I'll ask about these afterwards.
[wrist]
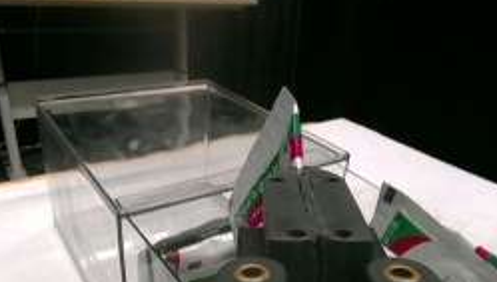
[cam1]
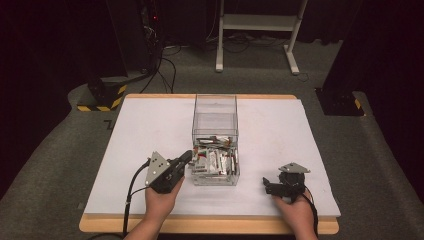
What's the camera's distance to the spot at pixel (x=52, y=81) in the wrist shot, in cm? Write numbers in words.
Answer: One hundred seventy-eight centimetres
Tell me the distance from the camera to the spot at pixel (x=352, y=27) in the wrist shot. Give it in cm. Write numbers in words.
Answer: One hundred fifty centimetres
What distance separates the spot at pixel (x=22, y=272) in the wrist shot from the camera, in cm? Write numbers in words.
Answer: Thirty-two centimetres
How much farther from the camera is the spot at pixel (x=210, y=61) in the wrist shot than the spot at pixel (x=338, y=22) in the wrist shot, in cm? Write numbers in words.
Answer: Eighty centimetres
